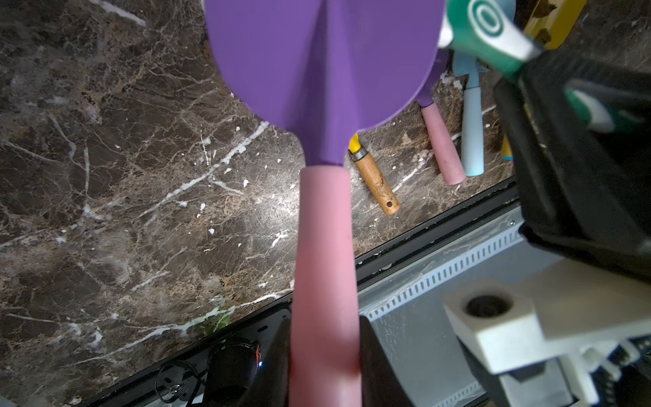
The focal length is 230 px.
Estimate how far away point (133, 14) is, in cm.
19.4
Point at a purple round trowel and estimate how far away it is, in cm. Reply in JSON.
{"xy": [326, 65], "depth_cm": 7.3}
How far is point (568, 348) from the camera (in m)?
0.092
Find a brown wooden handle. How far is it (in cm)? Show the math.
Pixel: (371, 174)
Opposite edges: (361, 158), (395, 212)
Span in the image = sqrt((395 - 361)^2 + (212 - 158)^2) = 64 px
Actual span: about 7.7 cm
Distance = focal length * actual span / span in the image = 230 * 7.7 / 64 = 27.7 cm
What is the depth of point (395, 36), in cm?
7.2
